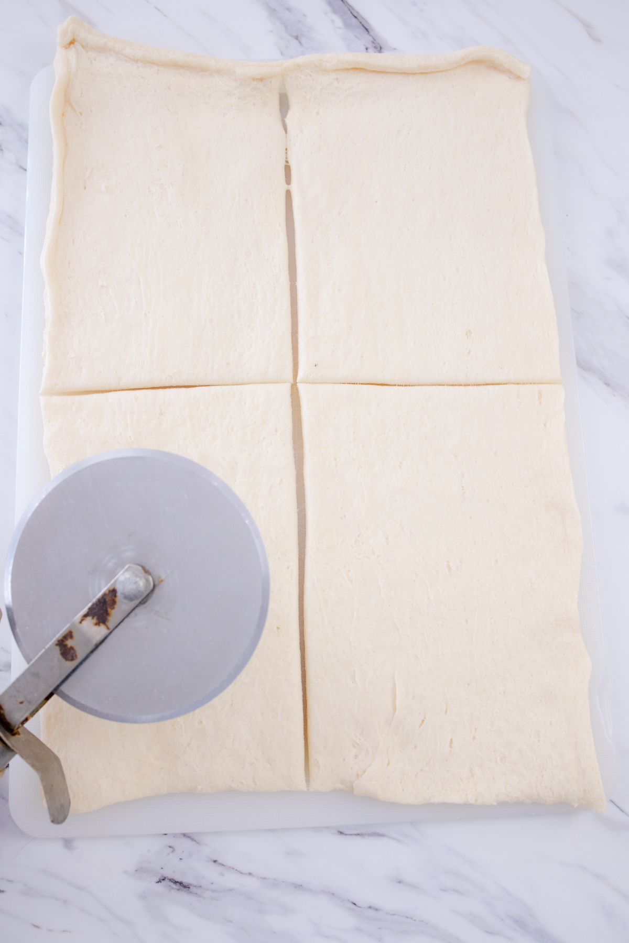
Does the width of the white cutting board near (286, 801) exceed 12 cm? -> yes
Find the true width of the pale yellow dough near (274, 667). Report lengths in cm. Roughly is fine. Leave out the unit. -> 10
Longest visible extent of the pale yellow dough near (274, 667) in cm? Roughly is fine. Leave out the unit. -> 15
